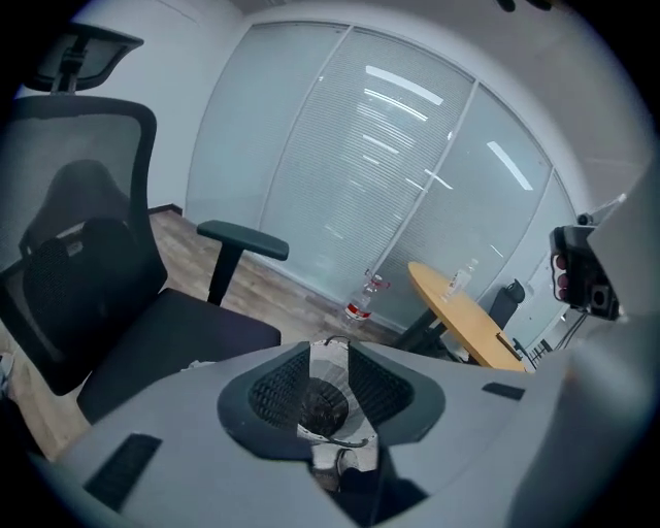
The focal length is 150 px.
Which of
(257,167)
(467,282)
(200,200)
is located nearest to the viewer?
(467,282)

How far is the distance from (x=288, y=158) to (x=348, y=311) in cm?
131.9

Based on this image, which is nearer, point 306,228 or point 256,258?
point 306,228

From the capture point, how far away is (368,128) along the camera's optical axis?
88.8 centimetres

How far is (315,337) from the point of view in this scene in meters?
1.084

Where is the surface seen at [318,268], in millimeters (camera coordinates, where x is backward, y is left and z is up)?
(-1417, 115, -10)

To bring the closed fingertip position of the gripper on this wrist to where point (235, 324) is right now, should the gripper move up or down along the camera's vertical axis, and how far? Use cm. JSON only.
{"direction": "down", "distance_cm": 12.4}

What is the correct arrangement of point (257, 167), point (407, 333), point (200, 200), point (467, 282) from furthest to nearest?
point (200, 200), point (257, 167), point (407, 333), point (467, 282)

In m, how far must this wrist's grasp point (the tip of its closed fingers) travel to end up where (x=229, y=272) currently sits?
0.430

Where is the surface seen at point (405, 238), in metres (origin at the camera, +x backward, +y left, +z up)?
(-1.160, -0.596, 0.229)

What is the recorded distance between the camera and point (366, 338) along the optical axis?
1300 mm

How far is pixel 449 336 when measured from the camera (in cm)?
140.6

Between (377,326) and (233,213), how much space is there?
5.962 ft

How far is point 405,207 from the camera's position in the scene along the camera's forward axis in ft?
3.511

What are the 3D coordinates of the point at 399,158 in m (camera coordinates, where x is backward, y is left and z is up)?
(-0.937, -0.496, 0.789)

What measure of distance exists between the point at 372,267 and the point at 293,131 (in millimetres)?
1292

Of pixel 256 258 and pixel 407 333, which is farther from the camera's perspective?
pixel 256 258

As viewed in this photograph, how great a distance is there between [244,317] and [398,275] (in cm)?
121.3

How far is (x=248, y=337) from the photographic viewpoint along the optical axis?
0.419m

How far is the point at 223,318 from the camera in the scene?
423 mm

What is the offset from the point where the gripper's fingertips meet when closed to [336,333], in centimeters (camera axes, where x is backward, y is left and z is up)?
(-109.6, -4.0, -48.2)

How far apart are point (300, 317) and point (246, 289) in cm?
47.6

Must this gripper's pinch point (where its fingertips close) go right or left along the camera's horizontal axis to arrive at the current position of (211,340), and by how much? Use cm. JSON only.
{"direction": "left", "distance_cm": 34.5}

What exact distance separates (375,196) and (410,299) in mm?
979

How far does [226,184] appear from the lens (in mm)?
1219

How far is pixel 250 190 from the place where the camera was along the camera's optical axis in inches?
47.85

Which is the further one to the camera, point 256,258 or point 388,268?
point 256,258
